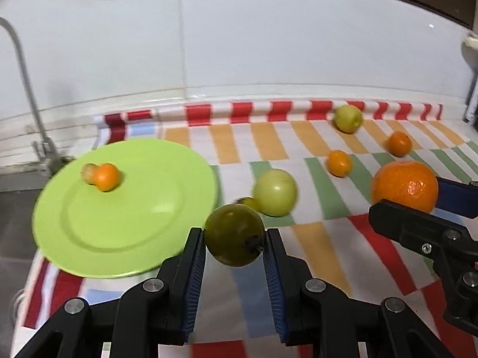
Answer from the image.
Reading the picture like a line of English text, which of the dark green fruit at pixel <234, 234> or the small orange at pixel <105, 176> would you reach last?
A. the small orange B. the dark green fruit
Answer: B.
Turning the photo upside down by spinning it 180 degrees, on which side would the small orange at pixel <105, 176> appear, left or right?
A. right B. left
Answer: A.
